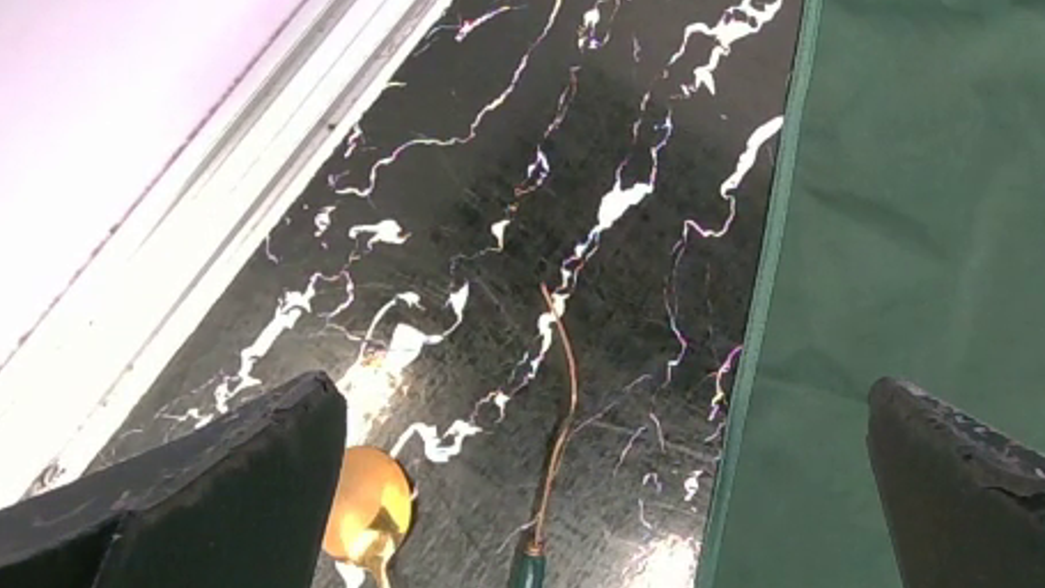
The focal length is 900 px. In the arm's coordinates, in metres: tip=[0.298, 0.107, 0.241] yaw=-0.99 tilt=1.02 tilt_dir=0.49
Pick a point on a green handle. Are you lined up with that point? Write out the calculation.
Green handle: at (524, 584)
Going straight down, the gripper lands at: (536, 411)
Gap right in the picture: about -0.004 m
Gap up in the picture: about -0.069 m
Picture right, in the arm's axes = (cos(yaw), sin(yaw)) = (cos(-0.99), sin(-0.99)) = (0.549, -0.836)
Picture up, in the arm's axes = (-sin(yaw), cos(yaw)) = (0.836, 0.549)
Move = gap right * picture right + gap up * picture up = -0.004 * (0.549, -0.836) + (-0.069) * (0.836, 0.549) = (-0.060, -0.035) m
Goal = tip + move = (0.298, 0.107) + (-0.060, -0.035) = (0.238, 0.072) m
Length of the move = sqrt((-0.060)^2 + (-0.035)^2) = 0.069 m
Lined up (within 0.02 m)? 0.069 >= 0.02, so no
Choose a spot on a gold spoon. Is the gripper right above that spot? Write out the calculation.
Gold spoon: at (368, 527)
Going straight down, the gripper lands at: (536, 411)
Gap right in the picture: about -0.066 m
Gap up in the picture: about -0.045 m
Picture right, in the arm's axes = (cos(yaw), sin(yaw)) = (cos(-0.99), sin(-0.99)) = (0.549, -0.836)
Picture up, in the arm's axes = (-sin(yaw), cos(yaw)) = (0.836, 0.549)
Move = gap right * picture right + gap up * picture up = -0.066 * (0.549, -0.836) + (-0.045) * (0.836, 0.549) = (-0.074, 0.030) m
Goal = tip + move = (0.298, 0.107) + (-0.074, 0.030) = (0.224, 0.137) m
Length of the move = sqrt((-0.074)^2 + 0.030^2) = 0.080 m
Lined up (within 0.02 m)? 0.080 >= 0.02, so no
